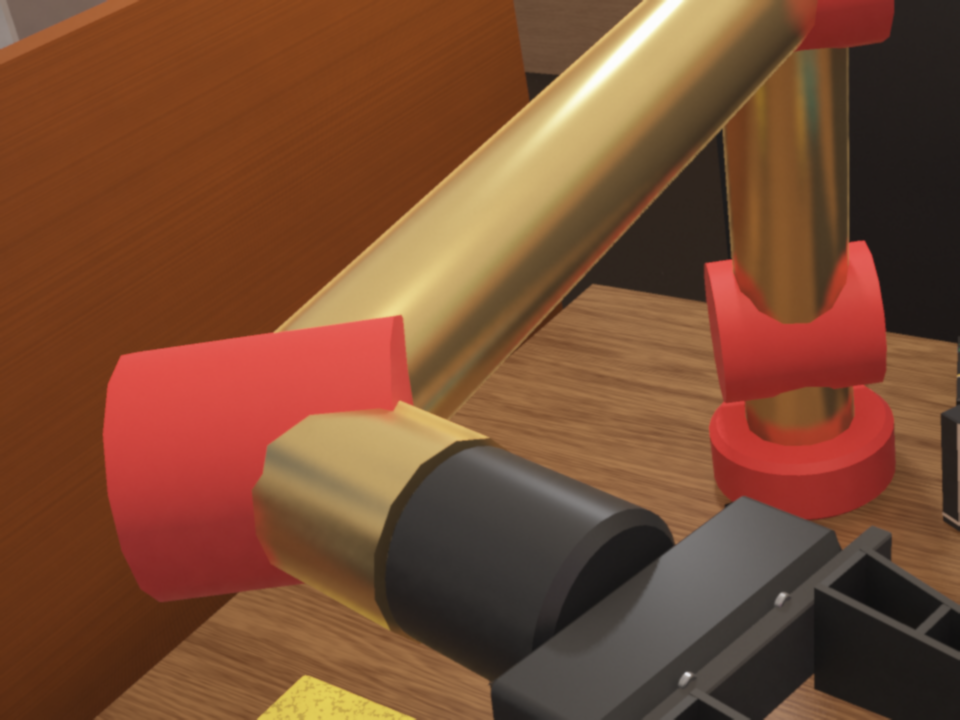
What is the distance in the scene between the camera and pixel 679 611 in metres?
0.329

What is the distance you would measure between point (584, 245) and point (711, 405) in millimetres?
403

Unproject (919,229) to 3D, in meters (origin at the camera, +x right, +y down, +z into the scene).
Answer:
(0.319, -0.095, 1.104)

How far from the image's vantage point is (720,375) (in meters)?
0.767

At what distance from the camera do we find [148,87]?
0.738m

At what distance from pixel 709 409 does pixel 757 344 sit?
5.86 inches

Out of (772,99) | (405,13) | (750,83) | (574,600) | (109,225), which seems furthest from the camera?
(405,13)

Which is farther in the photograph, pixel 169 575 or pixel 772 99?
pixel 772 99

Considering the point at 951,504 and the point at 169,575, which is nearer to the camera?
the point at 169,575

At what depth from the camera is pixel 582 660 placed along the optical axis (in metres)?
0.318

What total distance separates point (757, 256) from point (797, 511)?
14.0cm

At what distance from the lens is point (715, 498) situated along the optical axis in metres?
0.797

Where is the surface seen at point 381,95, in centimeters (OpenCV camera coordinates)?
(-5.7, -15.3, 87.9)

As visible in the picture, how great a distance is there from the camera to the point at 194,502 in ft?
1.305

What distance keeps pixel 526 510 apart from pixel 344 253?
1.785 feet

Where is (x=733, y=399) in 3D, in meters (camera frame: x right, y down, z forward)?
(0.126, 0.020, 0.753)

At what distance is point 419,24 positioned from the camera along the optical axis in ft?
2.939

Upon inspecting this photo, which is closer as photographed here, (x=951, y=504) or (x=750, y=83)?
(x=750, y=83)

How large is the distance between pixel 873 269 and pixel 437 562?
1.422ft

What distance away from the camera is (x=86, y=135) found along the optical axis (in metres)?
0.713

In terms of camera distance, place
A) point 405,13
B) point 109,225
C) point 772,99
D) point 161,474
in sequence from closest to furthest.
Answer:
point 161,474
point 772,99
point 109,225
point 405,13

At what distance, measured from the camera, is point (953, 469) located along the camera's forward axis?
2.377ft

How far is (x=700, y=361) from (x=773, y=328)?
0.641 feet
